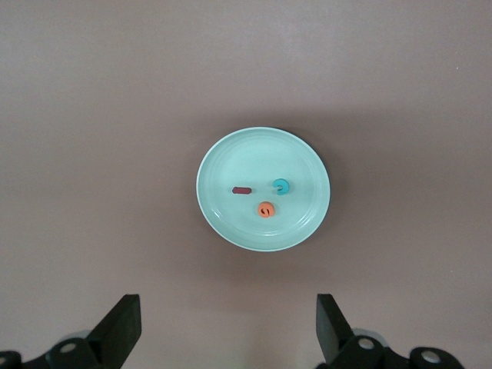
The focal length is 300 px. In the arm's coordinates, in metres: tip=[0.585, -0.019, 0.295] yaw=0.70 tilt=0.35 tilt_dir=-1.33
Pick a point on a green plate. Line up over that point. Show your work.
Green plate: pixel (255, 157)
Going straight down, the gripper lands at: (273, 151)
Gap right in the picture: about -0.027 m
Gap up in the picture: about -0.010 m
Picture right, in the arm's axes = (cos(yaw), sin(yaw)) = (cos(0.70), sin(0.70)) = (0.765, 0.644)
Picture up, in the arm's axes = (-sin(yaw), cos(yaw)) = (-0.644, 0.765)
Move = gap right * picture right + gap up * picture up = -0.027 * (0.765, 0.644) + (-0.010) * (-0.644, 0.765) = (-0.014, -0.025) m
New position = tip + move = (0.585, -0.019) + (-0.014, -0.025) = (0.571, -0.044) m
Length of the move = sqrt((-0.014)^2 + (-0.025)^2) = 0.029 m
Lined up to begin with (within 0.02 m)? 0.029 >= 0.02, so no
